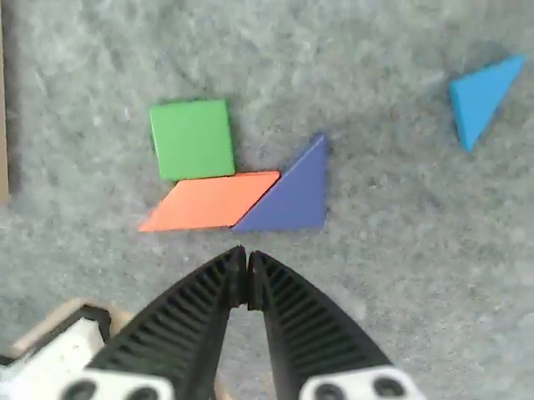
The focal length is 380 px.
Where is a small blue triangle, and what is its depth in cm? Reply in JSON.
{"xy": [481, 97], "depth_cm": 17.8}
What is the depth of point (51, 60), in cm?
17.0
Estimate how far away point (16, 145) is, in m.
0.181
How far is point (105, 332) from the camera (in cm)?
21.6
